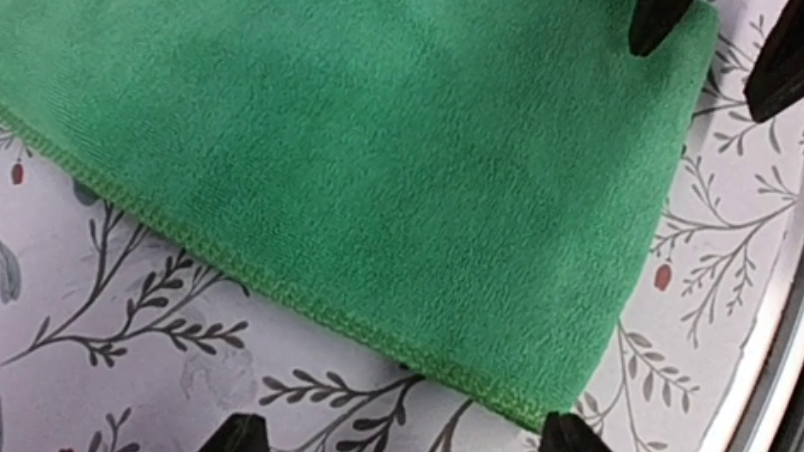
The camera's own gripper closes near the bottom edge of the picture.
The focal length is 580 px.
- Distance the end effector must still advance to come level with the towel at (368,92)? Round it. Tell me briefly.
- About 0.10 m along the axis.
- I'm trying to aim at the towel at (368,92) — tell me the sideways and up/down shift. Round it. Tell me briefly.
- About 0.01 m left and 0.03 m up.
